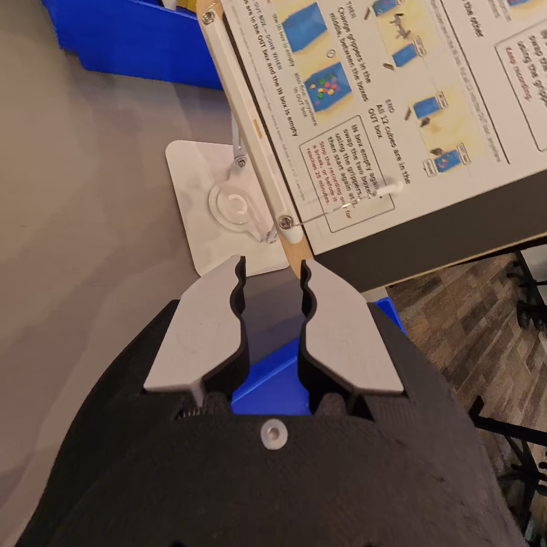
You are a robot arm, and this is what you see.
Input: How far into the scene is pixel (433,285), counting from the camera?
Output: Estimated at 209 cm.
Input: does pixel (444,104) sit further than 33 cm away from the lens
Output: no
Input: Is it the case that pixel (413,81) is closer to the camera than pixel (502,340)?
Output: yes
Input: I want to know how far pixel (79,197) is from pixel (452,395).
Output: Best guess: 37 cm.
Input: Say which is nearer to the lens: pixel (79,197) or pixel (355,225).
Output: Closer: pixel (355,225)
